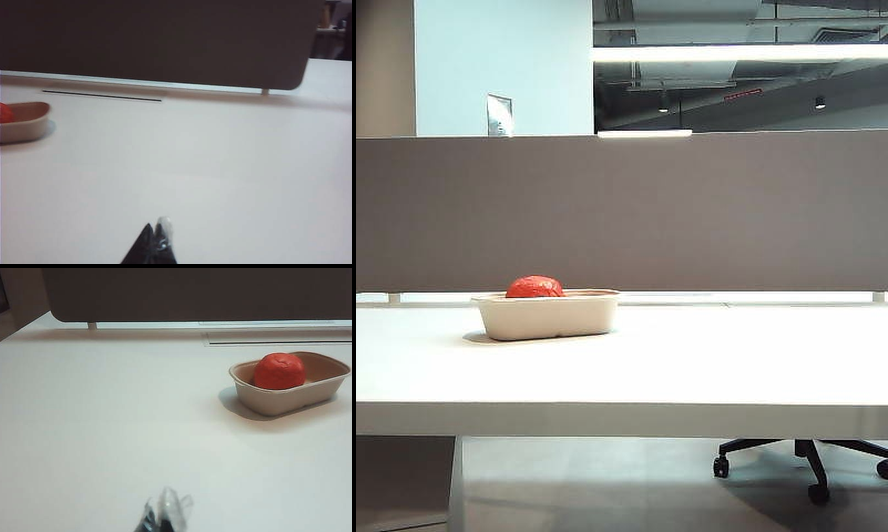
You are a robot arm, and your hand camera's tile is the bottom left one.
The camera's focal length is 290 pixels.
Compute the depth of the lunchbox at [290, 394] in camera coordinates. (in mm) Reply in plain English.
Roughly 399 mm from the viewpoint.
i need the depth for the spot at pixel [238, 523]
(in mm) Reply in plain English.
Approximately 268 mm.
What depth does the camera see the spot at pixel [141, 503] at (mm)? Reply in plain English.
294 mm from the camera.
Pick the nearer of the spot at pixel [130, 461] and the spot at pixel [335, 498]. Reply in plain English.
It's the spot at pixel [335, 498].
